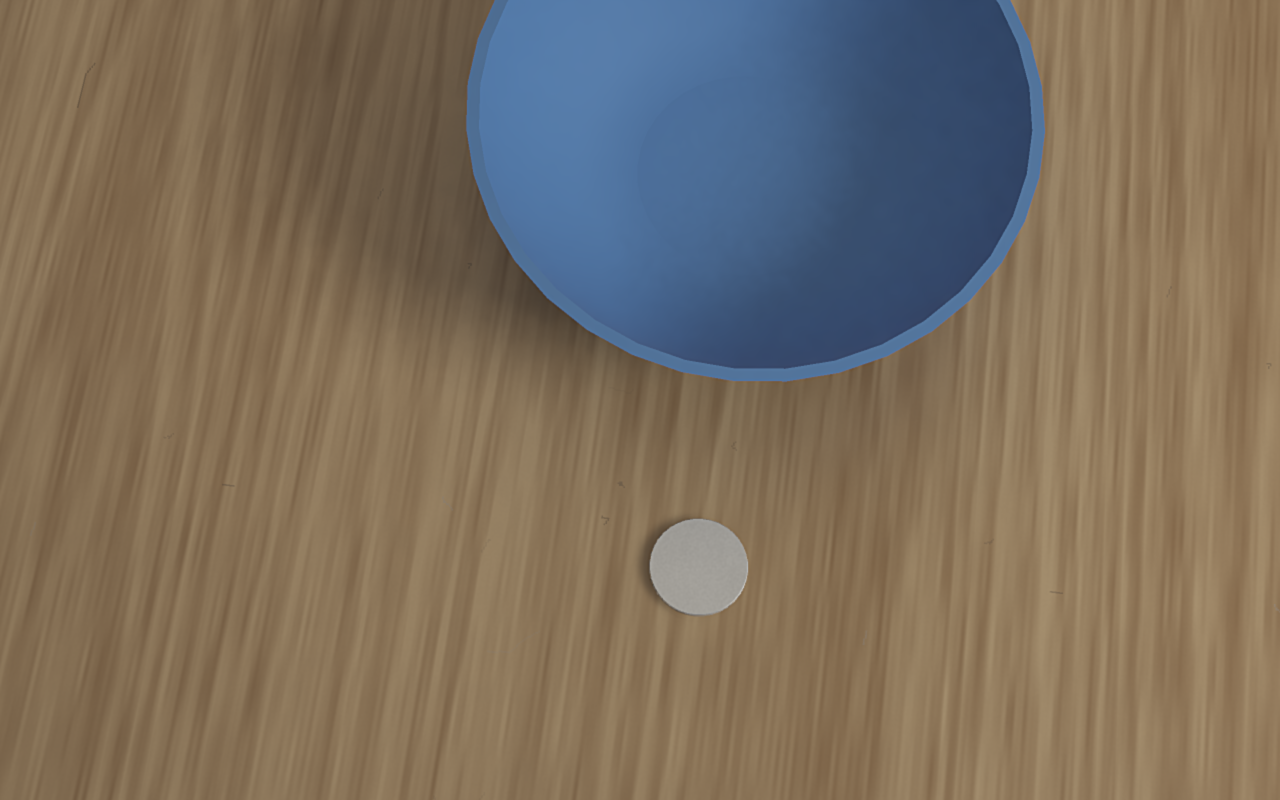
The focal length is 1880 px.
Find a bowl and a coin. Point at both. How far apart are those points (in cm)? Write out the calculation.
Bowl: at (756, 169), depth ≈ 48.3 cm
Coin: at (698, 567), depth ≈ 45.3 cm
Gap across the image ≈ 10.1 cm
Depth gap = 48.3 - 45.3 = 3.0 cm
Total distance = √(gap across the image² + depth gap²) = √(10.1² + 3.0²) = 10.5 cm
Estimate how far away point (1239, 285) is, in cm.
47.9
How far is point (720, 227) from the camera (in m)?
0.478
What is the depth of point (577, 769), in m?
0.440
